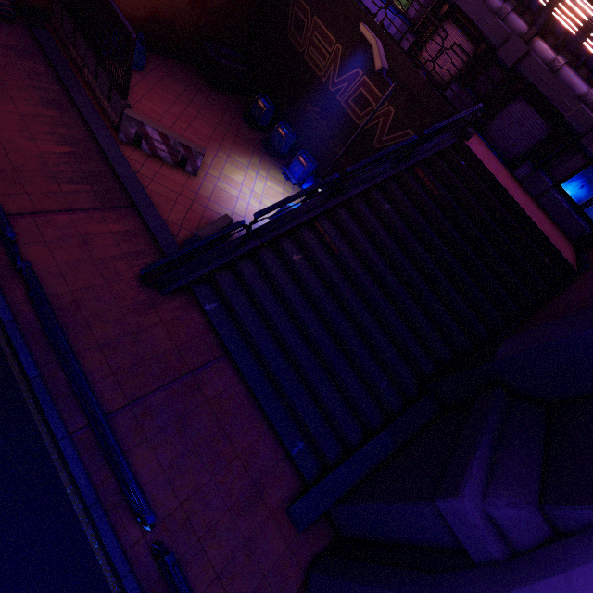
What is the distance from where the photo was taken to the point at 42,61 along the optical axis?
30.7 feet

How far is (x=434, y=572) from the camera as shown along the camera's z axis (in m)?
4.81

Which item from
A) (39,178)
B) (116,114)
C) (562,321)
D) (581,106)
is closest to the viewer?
(562,321)

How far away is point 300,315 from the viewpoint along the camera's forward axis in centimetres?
820

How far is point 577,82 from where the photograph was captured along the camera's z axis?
38.0ft

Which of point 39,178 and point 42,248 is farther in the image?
point 39,178

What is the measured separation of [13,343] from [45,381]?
94 centimetres

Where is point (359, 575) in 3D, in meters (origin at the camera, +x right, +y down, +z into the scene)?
(1.14, 5.00, 5.30)

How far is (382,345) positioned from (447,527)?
4160mm

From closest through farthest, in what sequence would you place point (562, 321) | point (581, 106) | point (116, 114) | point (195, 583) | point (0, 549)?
point (0, 549), point (195, 583), point (562, 321), point (116, 114), point (581, 106)

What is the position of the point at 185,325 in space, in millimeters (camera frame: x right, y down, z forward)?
(-2821, 744, 7555)

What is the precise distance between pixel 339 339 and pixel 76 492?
20.8 ft

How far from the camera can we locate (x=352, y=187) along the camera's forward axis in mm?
9250

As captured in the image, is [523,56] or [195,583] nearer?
[195,583]

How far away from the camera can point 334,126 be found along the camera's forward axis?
13.6 metres

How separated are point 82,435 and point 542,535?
7.58 m

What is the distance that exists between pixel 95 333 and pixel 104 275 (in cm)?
149

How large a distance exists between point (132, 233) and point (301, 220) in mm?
4699

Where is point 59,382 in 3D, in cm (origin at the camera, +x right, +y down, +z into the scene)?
(-450, 163, 564)

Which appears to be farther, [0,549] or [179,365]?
[179,365]

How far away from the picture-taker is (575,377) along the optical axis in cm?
579

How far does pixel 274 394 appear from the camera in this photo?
7781 mm

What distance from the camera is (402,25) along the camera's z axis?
14375 millimetres
